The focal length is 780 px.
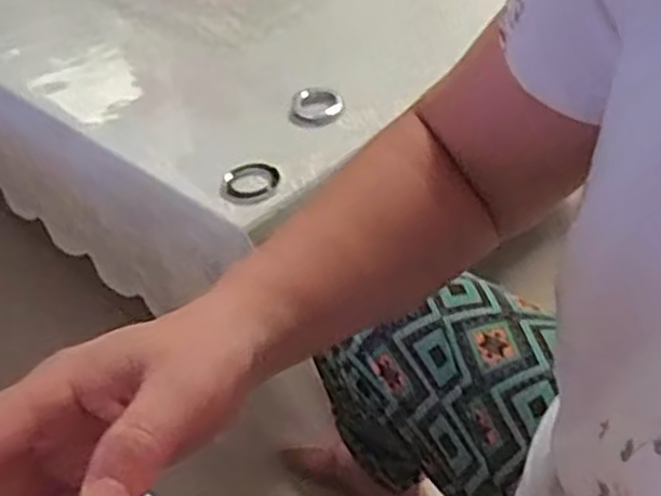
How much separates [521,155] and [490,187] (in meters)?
0.024

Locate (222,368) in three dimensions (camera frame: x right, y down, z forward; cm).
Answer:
(-4.0, 4.5, 29.1)

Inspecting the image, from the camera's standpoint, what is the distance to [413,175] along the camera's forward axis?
1.339 ft

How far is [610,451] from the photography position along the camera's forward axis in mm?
286

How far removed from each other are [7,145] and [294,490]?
659mm

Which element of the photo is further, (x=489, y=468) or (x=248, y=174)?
(x=248, y=174)

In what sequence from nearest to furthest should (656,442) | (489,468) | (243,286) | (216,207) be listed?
(656,442)
(243,286)
(489,468)
(216,207)

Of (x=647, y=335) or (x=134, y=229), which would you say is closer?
(x=647, y=335)

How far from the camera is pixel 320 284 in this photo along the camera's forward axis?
1.189 ft

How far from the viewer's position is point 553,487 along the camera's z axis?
421mm

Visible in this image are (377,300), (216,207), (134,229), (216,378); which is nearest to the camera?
(216,378)

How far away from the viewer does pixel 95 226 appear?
3.652 feet

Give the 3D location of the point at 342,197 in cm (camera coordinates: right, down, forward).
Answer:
(0.6, -2.5, 39.4)

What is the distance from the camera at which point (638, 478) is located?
0.261m

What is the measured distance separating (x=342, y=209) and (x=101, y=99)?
727mm

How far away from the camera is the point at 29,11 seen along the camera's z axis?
144.7 centimetres

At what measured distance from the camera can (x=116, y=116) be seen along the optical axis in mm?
971

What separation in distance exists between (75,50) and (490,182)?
1010 mm

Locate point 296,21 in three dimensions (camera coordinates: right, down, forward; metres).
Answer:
(-0.049, -0.331, 1.145)

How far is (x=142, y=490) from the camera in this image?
255mm

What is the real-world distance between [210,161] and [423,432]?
16.05 inches

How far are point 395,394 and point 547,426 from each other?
7.11 inches

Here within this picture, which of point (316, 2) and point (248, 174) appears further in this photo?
point (316, 2)
